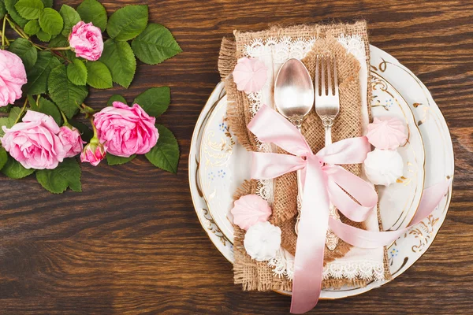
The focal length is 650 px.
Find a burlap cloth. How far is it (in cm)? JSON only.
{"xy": [310, 132], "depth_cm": 64.6}
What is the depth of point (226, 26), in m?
0.706
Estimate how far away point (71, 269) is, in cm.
71.0
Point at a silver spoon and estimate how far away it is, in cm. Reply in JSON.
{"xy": [293, 102], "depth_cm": 64.3}
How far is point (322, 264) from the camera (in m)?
0.627
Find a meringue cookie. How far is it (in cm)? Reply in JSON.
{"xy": [262, 241], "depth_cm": 62.9}
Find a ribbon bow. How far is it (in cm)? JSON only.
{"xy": [314, 193], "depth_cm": 62.2}
